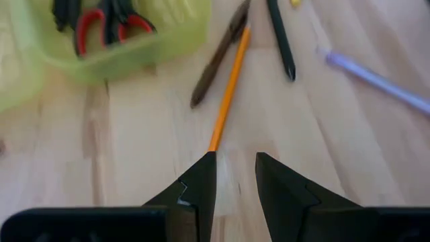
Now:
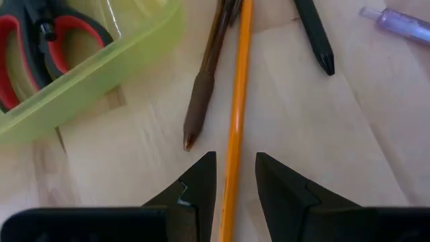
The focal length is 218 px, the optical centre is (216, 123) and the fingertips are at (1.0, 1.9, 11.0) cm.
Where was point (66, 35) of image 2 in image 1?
[130, 26]
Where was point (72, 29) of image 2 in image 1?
[135, 23]
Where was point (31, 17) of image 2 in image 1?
[114, 10]
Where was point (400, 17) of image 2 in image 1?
[342, 57]
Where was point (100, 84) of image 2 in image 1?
[142, 57]
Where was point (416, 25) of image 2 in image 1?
[351, 63]
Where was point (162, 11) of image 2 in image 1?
[194, 21]
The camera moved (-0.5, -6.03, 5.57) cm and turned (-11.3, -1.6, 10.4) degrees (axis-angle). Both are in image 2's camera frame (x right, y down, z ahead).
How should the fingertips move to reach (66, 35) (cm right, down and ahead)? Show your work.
In image 1: (130, 26)
Lens distortion: small
With the camera's turn undone = (130, 26) rotated by (11.3, 1.6, -10.4) degrees = (106, -10)
Disparity in y = -10 - 35 = -45 px
Pixels from centre = -10 - 123 = -133 px
Depth = (focal length * move down - pixels from centre * move ahead) / disparity = (218 * (-6.03) - (-133) * 5.57) / (-45) = (-1314.54 - (-740.81)) / (-45) = -573.73 / (-45) = 12.7 cm
Right of the camera = (x - centre x) * depth / focal length = (66 - 216) * 12.7 / 218 = -8.7 cm
Down from the camera = (y - centre y) * depth / focal length = (35 - 123) * 12.7 / 218 = -5.1 cm
From the fingertips = (right, down, depth) - fingertips = (-8.7, -5.1, 12.7) - (1.0, 1.9, 11.0) = (-9.7, -7.0, 1.7) cm
Is that point where the fingertips would close? no
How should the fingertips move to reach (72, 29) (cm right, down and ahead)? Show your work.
In image 1: (135, 23)
Lens distortion: small
With the camera's turn undone = (135, 23) rotated by (11.3, 1.6, -10.4) degrees = (111, -15)
Disparity in y = -15 - 29 = -44 px
Pixels from centre = -15 - 123 = -138 px
Depth = (focal length * move down - pixels from centre * move ahead) / disparity = (218 * (-6.03) - (-138) * 5.57) / (-44) = (-1314.54 - (-768.66)) / (-44) = -545.88 / (-44) = 12.4 cm
Right of the camera: about -8.4 cm
Down from the camera: about -5.4 cm
From the fingertips = (right, down, depth) - fingertips = (-8.4, -5.4, 12.4) - (1.0, 1.9, 11.0) = (-9.4, -7.3, 1.4) cm
Is that point where the fingertips would close? no
